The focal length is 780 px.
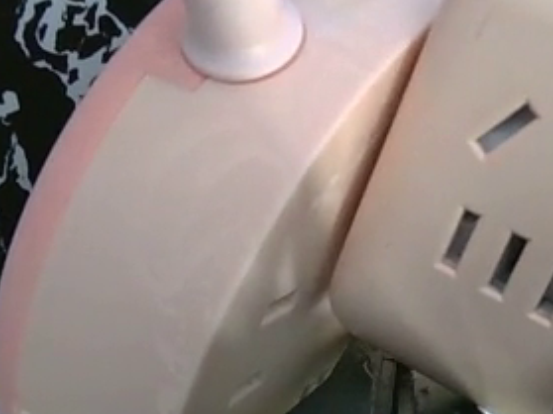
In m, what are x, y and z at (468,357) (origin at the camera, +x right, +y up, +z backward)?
(0.023, -0.018, -0.092)

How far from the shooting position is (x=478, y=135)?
3.37 inches

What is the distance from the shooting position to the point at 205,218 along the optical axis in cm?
8.6

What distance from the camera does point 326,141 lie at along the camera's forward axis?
8.5 centimetres

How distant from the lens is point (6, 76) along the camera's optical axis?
0.365ft

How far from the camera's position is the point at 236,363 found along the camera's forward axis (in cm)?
9.1

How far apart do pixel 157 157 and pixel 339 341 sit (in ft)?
0.13

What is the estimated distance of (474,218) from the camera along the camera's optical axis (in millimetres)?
89

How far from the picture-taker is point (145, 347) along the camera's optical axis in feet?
0.29

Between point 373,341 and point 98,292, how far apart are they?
0.04 m

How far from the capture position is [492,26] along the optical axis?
83 millimetres

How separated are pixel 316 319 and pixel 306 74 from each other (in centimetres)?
3.3

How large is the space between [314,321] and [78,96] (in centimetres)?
5.1

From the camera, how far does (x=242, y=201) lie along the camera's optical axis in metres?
0.09

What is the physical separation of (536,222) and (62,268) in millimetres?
53

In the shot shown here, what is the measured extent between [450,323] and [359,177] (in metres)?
0.02

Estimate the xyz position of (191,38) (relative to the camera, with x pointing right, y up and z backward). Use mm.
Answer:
(-9, 18, -88)

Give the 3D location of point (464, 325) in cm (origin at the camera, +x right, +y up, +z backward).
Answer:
(2.3, -1.4, -9.1)
